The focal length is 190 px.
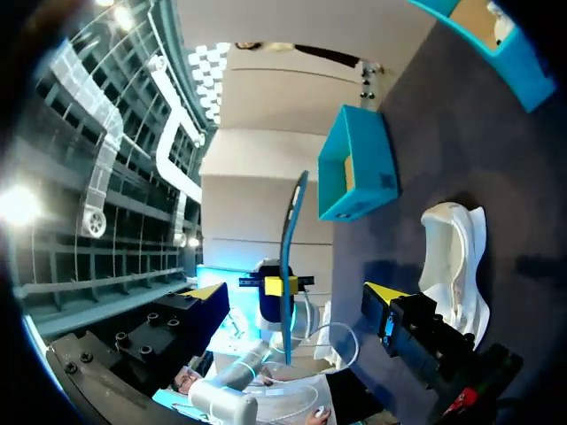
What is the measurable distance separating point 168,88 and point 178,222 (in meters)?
5.13

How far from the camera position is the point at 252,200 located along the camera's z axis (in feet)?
6.03

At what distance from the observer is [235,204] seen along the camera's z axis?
1.83 m

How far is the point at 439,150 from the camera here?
11.44 inches

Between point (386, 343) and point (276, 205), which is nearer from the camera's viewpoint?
point (386, 343)

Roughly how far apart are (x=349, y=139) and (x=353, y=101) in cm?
210.4

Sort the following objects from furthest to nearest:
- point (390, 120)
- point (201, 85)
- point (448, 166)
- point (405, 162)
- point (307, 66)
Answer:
point (201, 85) → point (307, 66) → point (390, 120) → point (405, 162) → point (448, 166)

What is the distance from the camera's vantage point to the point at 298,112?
2.02m

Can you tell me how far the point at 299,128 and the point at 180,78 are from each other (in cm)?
514.4

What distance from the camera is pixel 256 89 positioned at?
1.83 meters

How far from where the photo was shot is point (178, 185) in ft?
20.03

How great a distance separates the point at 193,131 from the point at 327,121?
19.203ft

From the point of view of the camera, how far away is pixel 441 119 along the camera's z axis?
0.27 metres

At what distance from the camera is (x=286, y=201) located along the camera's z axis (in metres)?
1.88

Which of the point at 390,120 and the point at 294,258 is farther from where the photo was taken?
the point at 294,258

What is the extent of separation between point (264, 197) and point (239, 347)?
1631mm

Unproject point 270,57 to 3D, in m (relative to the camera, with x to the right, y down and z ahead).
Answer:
(-0.309, -1.964, 1.650)

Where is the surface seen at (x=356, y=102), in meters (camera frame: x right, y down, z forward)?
(0.794, -1.513, 2.012)

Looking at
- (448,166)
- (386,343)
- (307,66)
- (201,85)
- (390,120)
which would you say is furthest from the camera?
(201,85)

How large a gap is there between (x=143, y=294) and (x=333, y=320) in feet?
24.91

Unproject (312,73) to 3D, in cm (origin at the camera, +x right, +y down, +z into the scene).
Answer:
(20.3, -178.4, 180.3)

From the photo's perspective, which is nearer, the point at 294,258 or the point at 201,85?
the point at 294,258

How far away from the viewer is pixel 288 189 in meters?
1.83
